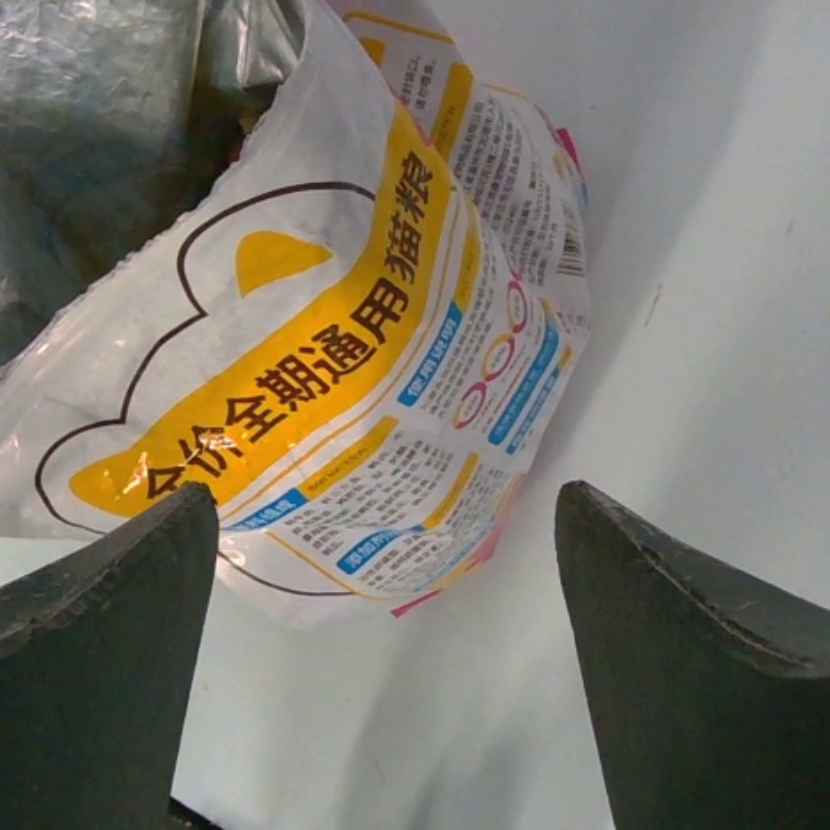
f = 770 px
How far does the foil food bag at column 266, row 314 sit to either side of the jaws (cm)? left: 2.9cm
would 3cm of forward travel leave the gripper short of the foil food bag at column 266, row 314 yes
